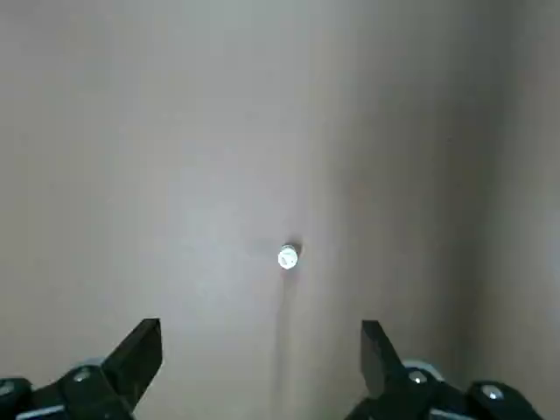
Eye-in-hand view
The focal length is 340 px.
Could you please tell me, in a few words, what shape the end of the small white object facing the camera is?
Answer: Round, like a circle
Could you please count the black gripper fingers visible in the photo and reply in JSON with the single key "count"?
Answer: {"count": 2}
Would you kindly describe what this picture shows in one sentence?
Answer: A small white object sits alone on a plain, greyish, slightly shiny surface, with two black gripper fingers reaching in from the bottom corners.
How far apart sideways are the gripper tips and the spot at [288, 258], and in what direction?
Answer: 13 mm to the right
How far does the hand need to go straight ahead to be even with the spot at [288, 258]?
Answer: 417 mm
